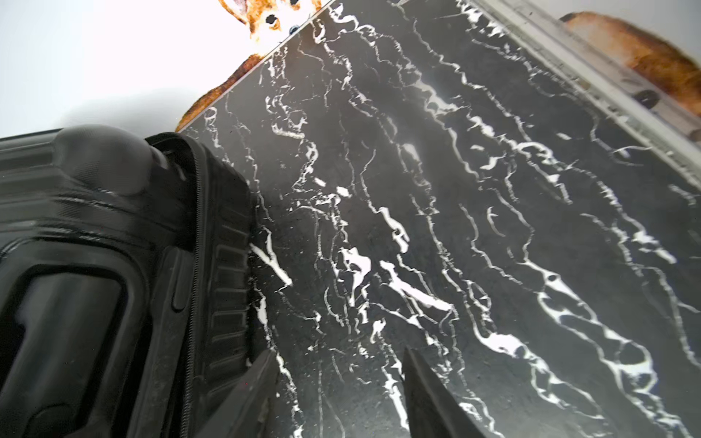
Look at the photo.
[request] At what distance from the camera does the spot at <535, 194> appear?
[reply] around 21.7 cm
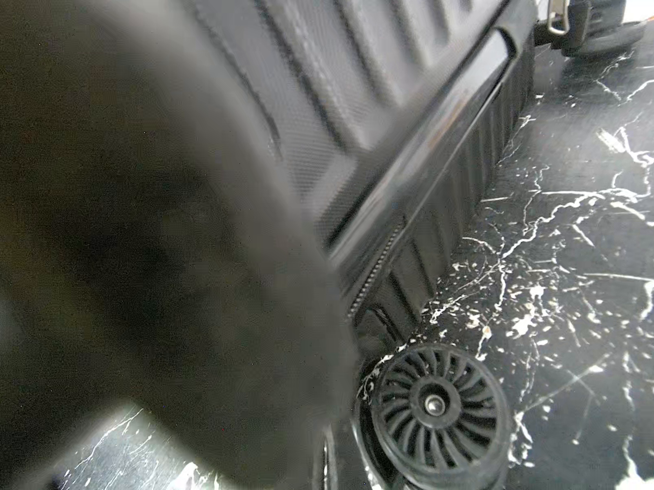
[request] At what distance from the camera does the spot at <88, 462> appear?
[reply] around 24.5 cm
